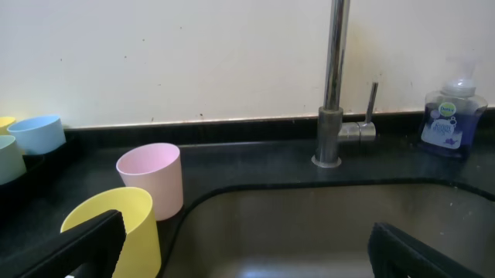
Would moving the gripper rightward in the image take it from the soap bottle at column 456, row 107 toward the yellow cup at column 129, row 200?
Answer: no
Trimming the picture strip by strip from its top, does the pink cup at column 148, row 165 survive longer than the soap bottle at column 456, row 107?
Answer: yes
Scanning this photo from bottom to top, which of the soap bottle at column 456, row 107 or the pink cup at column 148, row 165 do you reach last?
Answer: the soap bottle
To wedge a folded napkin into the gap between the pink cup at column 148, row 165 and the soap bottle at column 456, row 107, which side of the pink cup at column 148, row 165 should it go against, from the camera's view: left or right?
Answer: right
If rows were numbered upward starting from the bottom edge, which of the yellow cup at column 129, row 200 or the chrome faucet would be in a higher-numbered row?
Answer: the chrome faucet
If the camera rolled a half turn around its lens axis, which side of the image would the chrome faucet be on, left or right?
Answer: left
